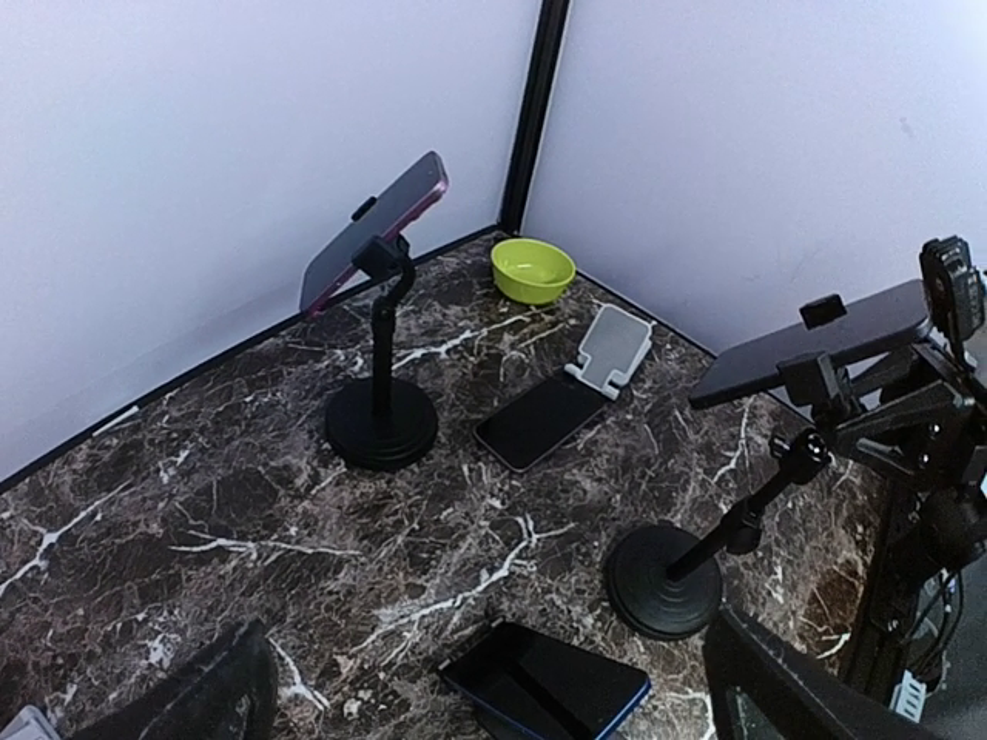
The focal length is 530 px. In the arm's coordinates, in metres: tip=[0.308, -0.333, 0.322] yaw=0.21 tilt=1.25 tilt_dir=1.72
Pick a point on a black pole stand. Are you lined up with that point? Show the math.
Black pole stand: pixel (381, 423)
Spot straight below the gripper: below the picture
Gap right in the picture ≈ -0.059 m
Gap up in the picture ≈ 0.307 m
Picture right, in the arm's axes = (cos(yaw), sin(yaw)) = (cos(0.21), sin(0.21)) = (0.978, 0.208)
Picture up, in the arm's axes = (-sin(yaw), cos(yaw)) = (-0.208, 0.978)
Move = gap right × picture right + gap up × picture up = -0.059 × (0.978, 0.208) + 0.307 × (-0.208, 0.978) = (-0.122, 0.288) m
Goal = tip + move = (0.308, -0.333) + (-0.122, 0.288) = (0.186, -0.045) m
Distance to move = √((-0.122)² + 0.288²) = 0.313 m
Lined up (within 0.02 m)? 0.313 ≥ 0.02, so no
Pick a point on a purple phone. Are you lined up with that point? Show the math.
Purple phone: pixel (423, 184)
Spot straight below the gripper: below the picture
Gap right in the picture ≈ -0.036 m
Gap up in the picture ≈ 0.308 m
Picture right, in the arm's axes = (cos(yaw), sin(yaw)) = (cos(0.21), sin(0.21)) = (0.978, 0.208)
Picture up, in the arm's axes = (-sin(yaw), cos(yaw)) = (-0.208, 0.978)
Move = gap right × picture right + gap up × picture up = -0.036 × (0.978, 0.208) + 0.308 × (-0.208, 0.978) = (-0.099, 0.294) m
Goal = tip + move = (0.308, -0.333) + (-0.099, 0.294) = (0.209, -0.039) m
Distance to move = √((-0.099)² + 0.294²) = 0.310 m
Lined up (within 0.02 m)? 0.310 ≥ 0.02, so no
